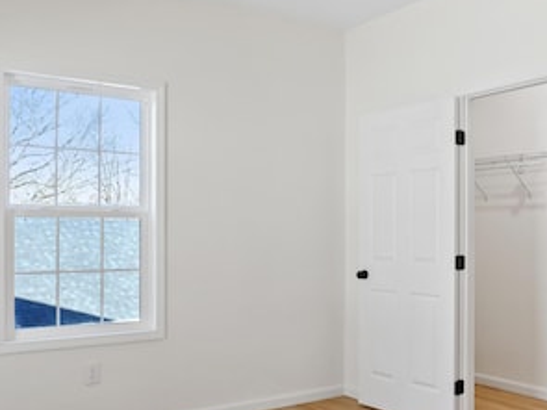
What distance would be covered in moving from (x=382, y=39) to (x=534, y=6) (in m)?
1.26

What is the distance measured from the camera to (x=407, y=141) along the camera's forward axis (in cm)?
448

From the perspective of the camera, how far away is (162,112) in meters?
4.22

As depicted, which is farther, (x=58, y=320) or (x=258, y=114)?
(x=258, y=114)

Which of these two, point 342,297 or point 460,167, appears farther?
point 342,297

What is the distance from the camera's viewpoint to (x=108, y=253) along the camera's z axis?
412 cm

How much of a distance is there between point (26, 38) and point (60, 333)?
1.72m

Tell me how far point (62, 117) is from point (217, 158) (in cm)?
105

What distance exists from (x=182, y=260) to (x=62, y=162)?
3.22 feet

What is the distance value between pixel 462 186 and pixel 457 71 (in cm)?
72

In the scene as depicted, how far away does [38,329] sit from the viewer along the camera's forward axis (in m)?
3.86

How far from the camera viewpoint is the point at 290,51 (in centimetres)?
483

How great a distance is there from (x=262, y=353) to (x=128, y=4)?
2489 millimetres

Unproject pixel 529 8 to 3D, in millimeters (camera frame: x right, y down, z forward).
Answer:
(1437, -1107, 3697)

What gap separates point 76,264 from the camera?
4012 mm

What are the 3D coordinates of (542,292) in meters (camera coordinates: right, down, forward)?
(1.98, 0.64, 4.95)

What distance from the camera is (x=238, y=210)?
15.0 feet

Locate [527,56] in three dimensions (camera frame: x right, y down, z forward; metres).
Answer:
(1.43, -0.84, 3.72)

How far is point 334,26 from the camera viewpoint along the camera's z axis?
16.4 ft

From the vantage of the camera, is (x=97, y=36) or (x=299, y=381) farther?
(x=299, y=381)

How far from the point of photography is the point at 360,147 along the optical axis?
4890 mm
